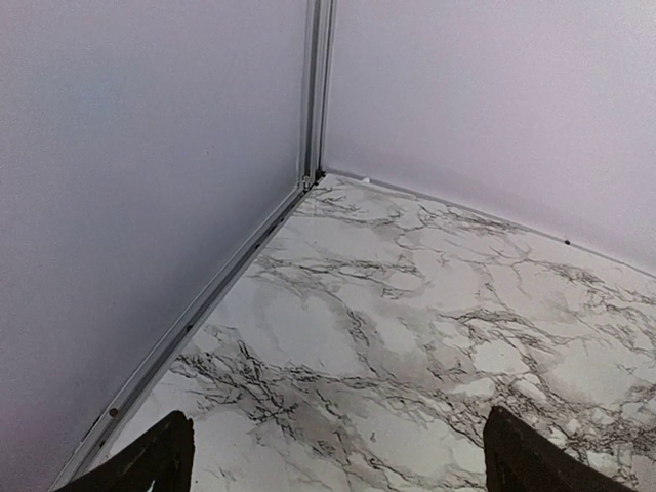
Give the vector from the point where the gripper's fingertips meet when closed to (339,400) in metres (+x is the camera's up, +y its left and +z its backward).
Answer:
(-0.061, -0.003, -0.159)

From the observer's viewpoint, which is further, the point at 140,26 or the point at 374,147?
the point at 374,147

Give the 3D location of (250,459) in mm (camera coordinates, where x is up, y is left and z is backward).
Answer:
(-145, 59, -208)

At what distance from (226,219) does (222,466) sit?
0.268 m

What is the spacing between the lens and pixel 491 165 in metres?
0.462

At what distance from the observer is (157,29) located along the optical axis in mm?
200

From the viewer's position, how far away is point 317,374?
268 millimetres

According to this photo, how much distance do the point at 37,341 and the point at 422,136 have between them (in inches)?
20.06

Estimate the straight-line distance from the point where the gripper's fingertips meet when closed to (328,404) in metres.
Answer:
0.168

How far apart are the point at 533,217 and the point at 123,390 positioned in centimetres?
58.3

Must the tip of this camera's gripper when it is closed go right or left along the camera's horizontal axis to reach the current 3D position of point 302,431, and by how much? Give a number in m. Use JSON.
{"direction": "left", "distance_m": 0.024}

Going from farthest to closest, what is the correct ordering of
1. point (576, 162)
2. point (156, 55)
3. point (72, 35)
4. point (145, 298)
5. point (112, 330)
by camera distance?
1. point (576, 162)
2. point (145, 298)
3. point (112, 330)
4. point (156, 55)
5. point (72, 35)

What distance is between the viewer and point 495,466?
81 mm

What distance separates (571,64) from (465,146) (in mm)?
198

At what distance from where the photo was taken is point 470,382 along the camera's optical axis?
0.267m

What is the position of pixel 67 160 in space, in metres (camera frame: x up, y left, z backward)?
(0.059, 0.171, -0.171)

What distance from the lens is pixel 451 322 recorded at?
0.318 m

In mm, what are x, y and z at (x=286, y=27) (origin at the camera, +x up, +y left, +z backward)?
(282, 60, -368)

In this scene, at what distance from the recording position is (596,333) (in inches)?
12.23

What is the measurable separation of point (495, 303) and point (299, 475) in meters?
0.258

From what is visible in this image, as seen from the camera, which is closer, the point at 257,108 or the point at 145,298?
the point at 145,298

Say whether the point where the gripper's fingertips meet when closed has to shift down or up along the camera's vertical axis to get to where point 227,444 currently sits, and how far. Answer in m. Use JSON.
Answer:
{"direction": "down", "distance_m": 0.085}

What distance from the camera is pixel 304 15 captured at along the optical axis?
40.0cm

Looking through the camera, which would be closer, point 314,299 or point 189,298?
point 314,299

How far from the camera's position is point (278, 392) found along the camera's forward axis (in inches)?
9.96

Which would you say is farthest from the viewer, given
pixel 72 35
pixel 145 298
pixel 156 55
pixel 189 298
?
pixel 189 298

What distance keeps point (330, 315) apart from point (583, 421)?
0.263m
